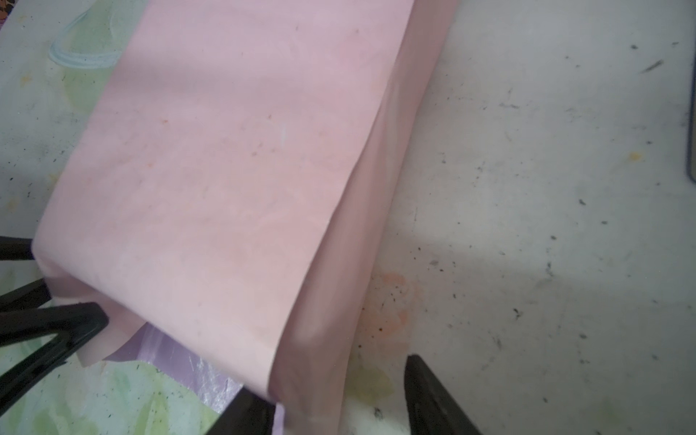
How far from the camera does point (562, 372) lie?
4.40 inches

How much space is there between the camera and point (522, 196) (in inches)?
5.20

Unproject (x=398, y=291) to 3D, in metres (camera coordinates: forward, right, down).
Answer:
(0.137, 0.032, 0.032)

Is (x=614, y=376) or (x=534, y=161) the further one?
(x=534, y=161)

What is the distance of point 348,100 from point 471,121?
0.105 meters

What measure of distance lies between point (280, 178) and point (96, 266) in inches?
3.05

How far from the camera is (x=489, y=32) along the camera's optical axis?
15.9 cm

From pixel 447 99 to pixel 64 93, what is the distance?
40.5 centimetres

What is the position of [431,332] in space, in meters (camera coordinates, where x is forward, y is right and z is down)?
(0.128, 0.047, 0.050)

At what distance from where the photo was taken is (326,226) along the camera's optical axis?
0.230 feet

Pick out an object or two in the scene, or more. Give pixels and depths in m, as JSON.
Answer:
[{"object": "paper", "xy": [226, 169], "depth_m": 0.081}]

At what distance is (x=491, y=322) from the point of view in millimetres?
123

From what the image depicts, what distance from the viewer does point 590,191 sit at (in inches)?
4.92

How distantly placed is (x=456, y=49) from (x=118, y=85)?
19.2 centimetres

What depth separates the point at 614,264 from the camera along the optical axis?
11.6 centimetres

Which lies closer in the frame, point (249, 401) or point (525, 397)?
point (249, 401)

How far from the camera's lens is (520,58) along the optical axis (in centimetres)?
15.0
